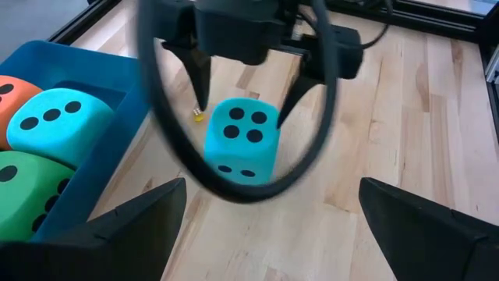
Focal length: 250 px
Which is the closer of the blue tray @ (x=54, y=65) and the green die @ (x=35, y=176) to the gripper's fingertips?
the green die
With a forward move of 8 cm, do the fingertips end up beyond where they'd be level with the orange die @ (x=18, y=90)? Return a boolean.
false
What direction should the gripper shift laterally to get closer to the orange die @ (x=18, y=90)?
left
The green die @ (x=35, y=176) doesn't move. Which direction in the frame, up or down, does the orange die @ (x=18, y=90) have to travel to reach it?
down
